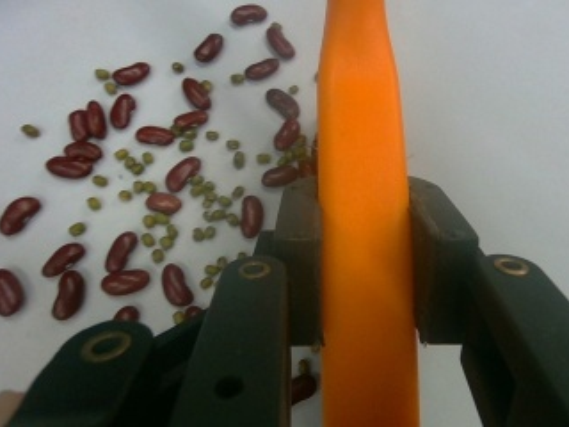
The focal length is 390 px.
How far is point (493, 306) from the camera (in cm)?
6.5
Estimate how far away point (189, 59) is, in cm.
17.2
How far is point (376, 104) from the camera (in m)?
0.087
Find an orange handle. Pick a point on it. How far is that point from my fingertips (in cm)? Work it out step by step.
Where the fingertips would meet: at (360, 235), depth: about 11.2 cm
Orange handle: at (370, 397), depth: about 8.1 cm
Forward = object depth - fingertip depth = 8.1 - 11.2 = -3.1 cm
Right of the fingertips: about 0.0 cm
Down from the fingertips: about 3.2 cm
Total distance = sqrt(forward^2 + right^2 + down^2) = sqrt((-3.1)^2 + 0.0^2 + 3.2^2) = 4.5 cm
